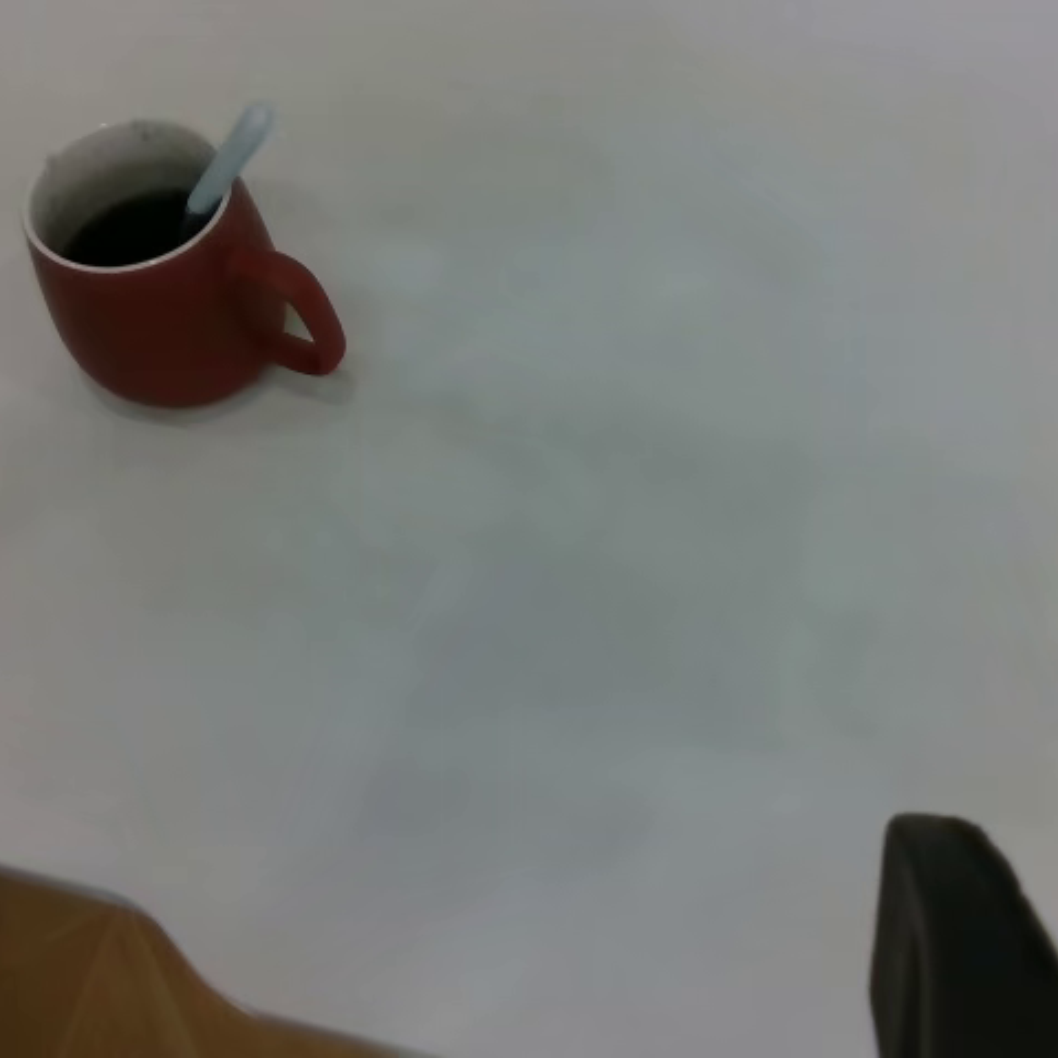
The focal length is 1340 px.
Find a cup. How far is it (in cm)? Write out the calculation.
Pixel: (168, 333)
Edge pixels: (74, 354), (257, 213)
Size in pixels = √((257 - 74)² + (354 - 213)²) = 231 px
Real size ≈ 9.6 cm
Depth = focal length · real size / size in pixels = 1340 · 9.6 / 231 = 55.7 cm
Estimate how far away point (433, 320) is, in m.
0.594
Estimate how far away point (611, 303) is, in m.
0.599
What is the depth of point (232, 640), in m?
0.516
